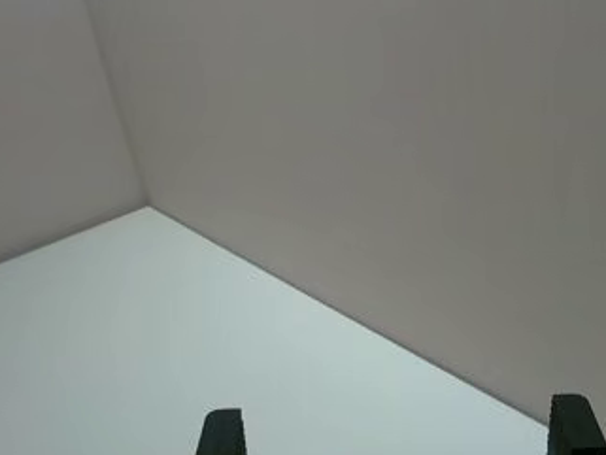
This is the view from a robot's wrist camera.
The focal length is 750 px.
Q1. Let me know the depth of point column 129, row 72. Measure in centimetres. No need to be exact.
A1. 84 centimetres

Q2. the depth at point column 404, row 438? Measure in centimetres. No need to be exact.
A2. 49 centimetres

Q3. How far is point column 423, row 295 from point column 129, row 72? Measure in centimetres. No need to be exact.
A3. 47 centimetres

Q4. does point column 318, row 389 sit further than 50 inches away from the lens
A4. No

